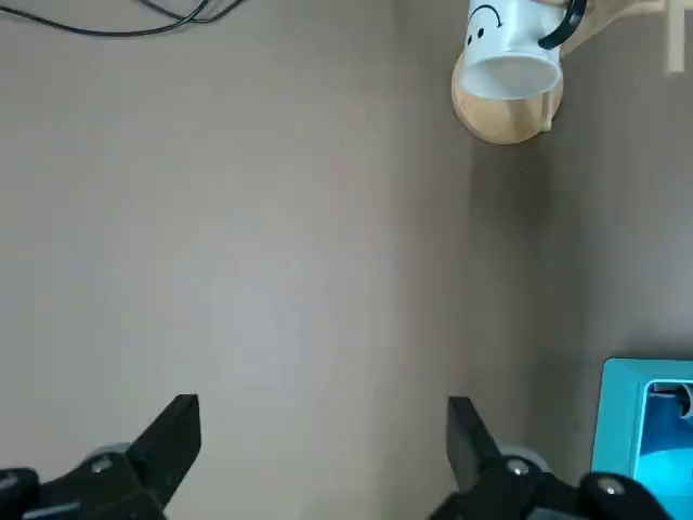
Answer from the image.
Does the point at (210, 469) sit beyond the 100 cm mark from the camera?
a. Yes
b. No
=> b
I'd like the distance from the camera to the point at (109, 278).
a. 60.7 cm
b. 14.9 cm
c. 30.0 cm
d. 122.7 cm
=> a
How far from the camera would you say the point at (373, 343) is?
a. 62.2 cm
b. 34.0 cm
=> a
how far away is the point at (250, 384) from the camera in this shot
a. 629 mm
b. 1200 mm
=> a
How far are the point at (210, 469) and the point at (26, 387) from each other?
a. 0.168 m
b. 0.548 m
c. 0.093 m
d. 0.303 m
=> d
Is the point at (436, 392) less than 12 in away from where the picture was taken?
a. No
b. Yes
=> a
